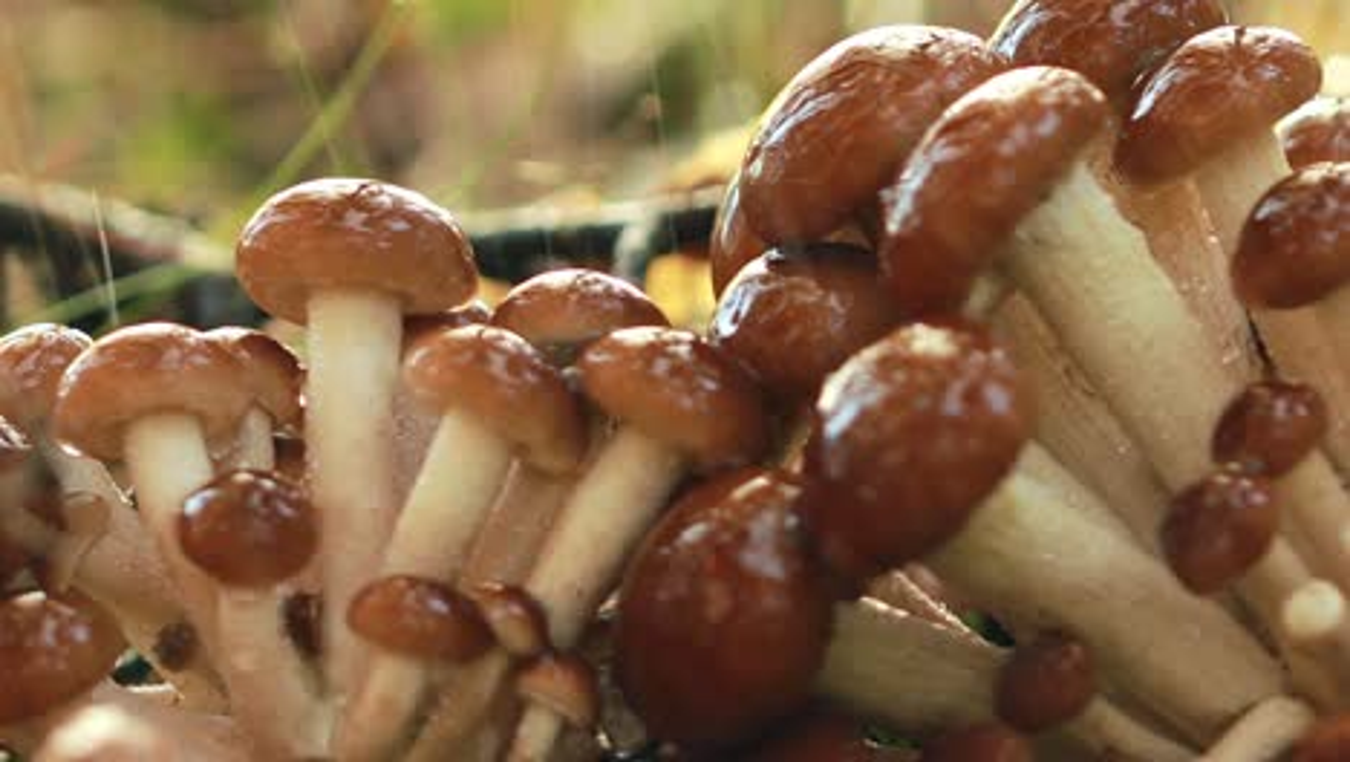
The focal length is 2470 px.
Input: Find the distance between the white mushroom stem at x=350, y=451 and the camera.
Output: approximately 32.0 cm
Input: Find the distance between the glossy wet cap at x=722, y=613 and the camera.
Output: approximately 28.4 cm
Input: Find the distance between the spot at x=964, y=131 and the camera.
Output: approximately 28.1 cm
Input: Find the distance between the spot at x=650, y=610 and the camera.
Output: approximately 29.0 cm
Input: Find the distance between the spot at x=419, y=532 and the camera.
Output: approximately 30.8 cm
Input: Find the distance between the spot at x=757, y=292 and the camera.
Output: approximately 30.8 cm
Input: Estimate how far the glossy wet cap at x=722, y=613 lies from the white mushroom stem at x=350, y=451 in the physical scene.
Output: approximately 6.2 cm
